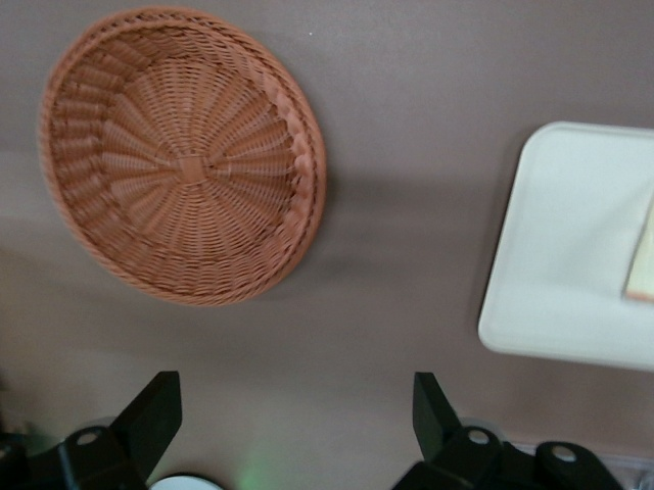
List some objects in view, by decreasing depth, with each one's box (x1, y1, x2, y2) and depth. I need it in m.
brown wicker basket: [41, 7, 326, 305]; 0.431 m
white tray: [479, 122, 654, 371]; 0.419 m

